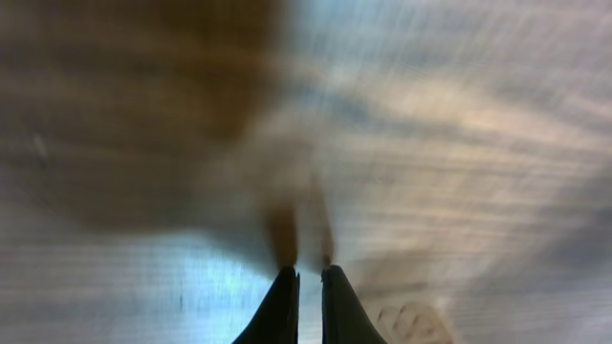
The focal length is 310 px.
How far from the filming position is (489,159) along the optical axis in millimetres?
93

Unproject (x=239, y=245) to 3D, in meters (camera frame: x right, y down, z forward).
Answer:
(-0.019, 0.021, 0.089)

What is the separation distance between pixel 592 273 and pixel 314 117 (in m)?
0.15

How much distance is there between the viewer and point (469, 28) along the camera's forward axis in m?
0.07

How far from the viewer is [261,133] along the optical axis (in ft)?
0.24

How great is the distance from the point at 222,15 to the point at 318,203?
5.1 centimetres

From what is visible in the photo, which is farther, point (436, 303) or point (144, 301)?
point (436, 303)

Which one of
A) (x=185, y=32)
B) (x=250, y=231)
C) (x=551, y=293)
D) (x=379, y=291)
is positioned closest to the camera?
(x=185, y=32)

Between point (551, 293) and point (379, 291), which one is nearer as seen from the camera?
point (379, 291)

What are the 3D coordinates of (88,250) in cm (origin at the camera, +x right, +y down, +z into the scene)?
(-5.6, 2.0, 7.9)

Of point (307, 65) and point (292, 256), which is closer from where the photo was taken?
point (307, 65)

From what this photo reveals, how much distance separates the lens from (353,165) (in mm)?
83

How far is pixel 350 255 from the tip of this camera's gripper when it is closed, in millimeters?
17

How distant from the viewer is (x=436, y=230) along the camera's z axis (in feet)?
0.34

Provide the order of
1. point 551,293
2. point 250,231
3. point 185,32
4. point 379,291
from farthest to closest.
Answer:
1. point 551,293
2. point 379,291
3. point 250,231
4. point 185,32

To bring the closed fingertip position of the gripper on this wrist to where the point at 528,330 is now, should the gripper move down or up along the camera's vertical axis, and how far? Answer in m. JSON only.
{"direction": "down", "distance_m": 0.044}

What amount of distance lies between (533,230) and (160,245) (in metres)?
0.13

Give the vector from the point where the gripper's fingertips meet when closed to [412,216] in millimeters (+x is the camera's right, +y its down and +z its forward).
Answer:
(34, -20, 2)

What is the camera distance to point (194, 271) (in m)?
0.09

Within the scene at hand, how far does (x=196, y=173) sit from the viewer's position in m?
0.07

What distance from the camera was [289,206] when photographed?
3.37 inches

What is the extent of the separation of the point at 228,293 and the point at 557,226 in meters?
0.12

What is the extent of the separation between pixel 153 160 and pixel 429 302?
0.11 meters

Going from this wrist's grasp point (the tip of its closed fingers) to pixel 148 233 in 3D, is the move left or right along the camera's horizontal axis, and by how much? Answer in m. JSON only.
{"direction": "left", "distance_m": 0.040}

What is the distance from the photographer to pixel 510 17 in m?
0.07

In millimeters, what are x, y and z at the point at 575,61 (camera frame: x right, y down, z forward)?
(73, -30, 83)
